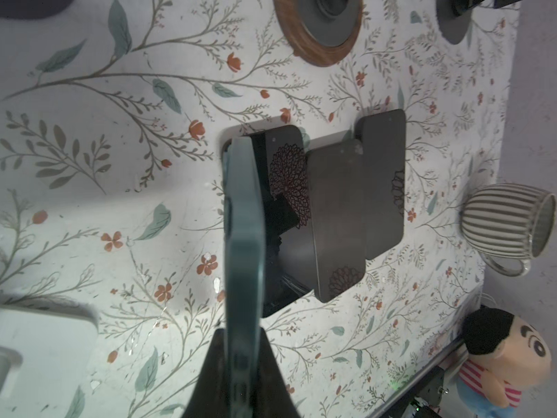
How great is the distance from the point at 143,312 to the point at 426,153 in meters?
0.361

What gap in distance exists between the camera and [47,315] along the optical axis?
0.374ft

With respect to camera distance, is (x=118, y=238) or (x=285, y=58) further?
(x=285, y=58)

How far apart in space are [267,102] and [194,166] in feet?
0.251

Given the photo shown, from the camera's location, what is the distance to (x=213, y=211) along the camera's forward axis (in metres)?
0.171

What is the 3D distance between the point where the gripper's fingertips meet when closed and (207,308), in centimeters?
9.9

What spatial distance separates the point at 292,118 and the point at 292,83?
1.01 inches

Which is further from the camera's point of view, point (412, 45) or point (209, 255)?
point (412, 45)

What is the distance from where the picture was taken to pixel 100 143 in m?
0.123

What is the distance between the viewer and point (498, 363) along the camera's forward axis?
444 millimetres

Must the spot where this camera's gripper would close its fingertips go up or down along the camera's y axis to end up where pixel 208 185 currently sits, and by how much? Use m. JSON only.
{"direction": "up", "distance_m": 0.066}

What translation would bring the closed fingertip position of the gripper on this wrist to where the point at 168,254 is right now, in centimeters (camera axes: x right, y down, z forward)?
(-6.2, -2.0, 6.2)

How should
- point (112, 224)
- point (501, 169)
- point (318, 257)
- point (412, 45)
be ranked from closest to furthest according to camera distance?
point (112, 224)
point (318, 257)
point (412, 45)
point (501, 169)

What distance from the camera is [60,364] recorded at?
4.73 inches

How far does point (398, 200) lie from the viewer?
298 millimetres

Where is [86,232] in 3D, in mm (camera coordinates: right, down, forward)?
(-115, 13, 125)

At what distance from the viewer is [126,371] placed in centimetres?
15.0

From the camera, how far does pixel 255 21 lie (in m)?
0.169

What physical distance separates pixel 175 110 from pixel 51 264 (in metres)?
0.114

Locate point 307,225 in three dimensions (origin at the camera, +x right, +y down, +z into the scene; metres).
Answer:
(0.024, 0.014, 0.219)

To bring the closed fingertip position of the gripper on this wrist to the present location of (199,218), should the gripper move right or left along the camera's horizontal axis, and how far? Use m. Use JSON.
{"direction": "left", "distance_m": 0.042}

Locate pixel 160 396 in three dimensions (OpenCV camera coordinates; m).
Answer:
(-0.090, 0.135, 0.168)

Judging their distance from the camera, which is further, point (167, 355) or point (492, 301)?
point (492, 301)

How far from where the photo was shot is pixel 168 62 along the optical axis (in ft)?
0.453

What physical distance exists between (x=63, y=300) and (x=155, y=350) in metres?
0.071

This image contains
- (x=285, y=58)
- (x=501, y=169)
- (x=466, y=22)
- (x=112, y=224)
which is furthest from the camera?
(x=501, y=169)

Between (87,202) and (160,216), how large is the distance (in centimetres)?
4.2
